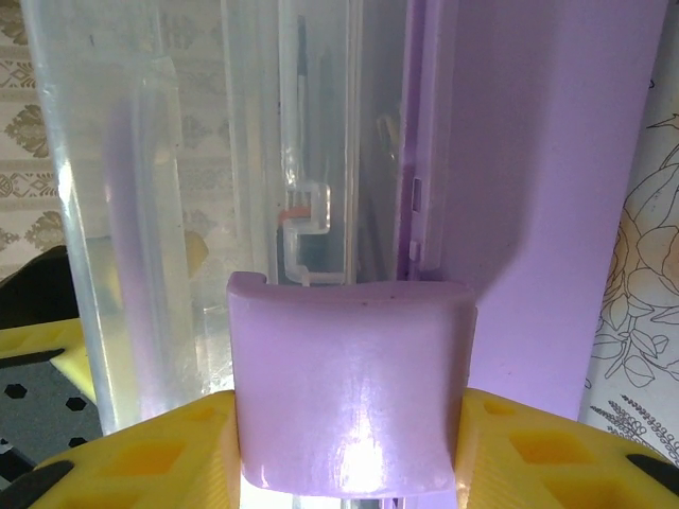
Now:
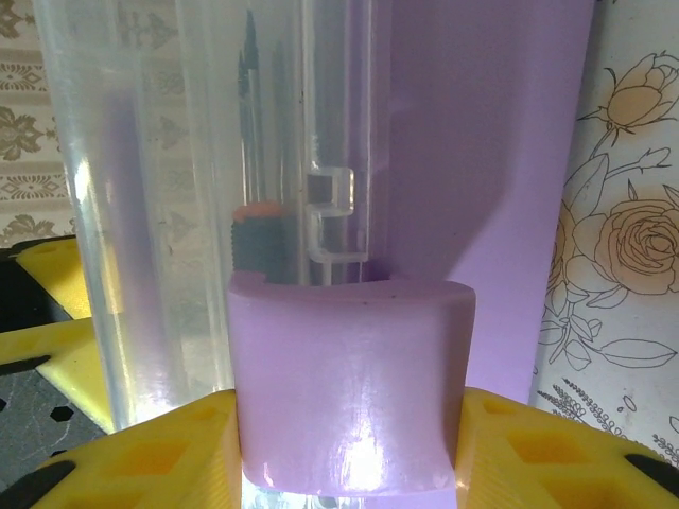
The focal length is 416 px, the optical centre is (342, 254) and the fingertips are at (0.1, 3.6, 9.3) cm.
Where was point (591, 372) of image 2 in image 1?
[654, 390]
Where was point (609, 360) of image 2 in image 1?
[675, 377]
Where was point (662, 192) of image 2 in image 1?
out of view
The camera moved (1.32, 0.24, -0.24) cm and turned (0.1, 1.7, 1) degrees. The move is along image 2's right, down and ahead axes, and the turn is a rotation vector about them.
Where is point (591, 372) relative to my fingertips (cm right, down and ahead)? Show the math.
Same point in image 1: (654, 390)
Lens distortion: small
Corrected for the turn = (654, 390) rotated by (-0.1, -1.7, -1) degrees = (638, 383)
Parallax in x = 638 - 591 = 47 px
Pixels from centre = 638 - 342 = 296 px
Depth = (focal length * move right - pixels from centre * move ahead) / parallax = (416 * 1.32 - 296 * (-0.24)) / 47 = (549.12 - (-71.04)) / 47 = 620.16 / 47 = 13.2 cm
Right of the camera = (x - centre x) * depth / focal length = (591 - 342) * 13.2 / 416 = 7.9 cm
Down from the camera = (y - centre y) * depth / focal length = (372 - 254) * 13.2 / 416 = 3.7 cm
Offset = (right, down, depth) - fingertips = (7.9, 3.7, 13.2) - (0.1, 3.6, 9.3) = (7.8, 0.1, 3.9) cm
If I closed now, would that point be between the fingertips? no
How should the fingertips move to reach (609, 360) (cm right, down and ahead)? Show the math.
Same point in image 1: (675, 377)
Lens distortion: small
Corrected for the turn = (675, 377) rotated by (-0.1, -1.7, -1) degrees = (657, 369)
Parallax in x = 657 - 609 = 48 px
Pixels from centre = 657 - 342 = 315 px
Depth = (focal length * move right - pixels from centre * move ahead) / parallax = (416 * 1.32 - 315 * (-0.24)) / 48 = (549.12 - (-75.6)) / 48 = 624.72 / 48 = 13.0 cm
Right of the camera ≈ 8.5 cm
Down from the camera ≈ 3.4 cm
Offset = (right, down, depth) - fingertips = (8.5, 3.4, 13.0) - (0.1, 3.6, 9.3) = (8.4, -0.2, 3.7) cm
If I closed now, would that point be between the fingertips? no
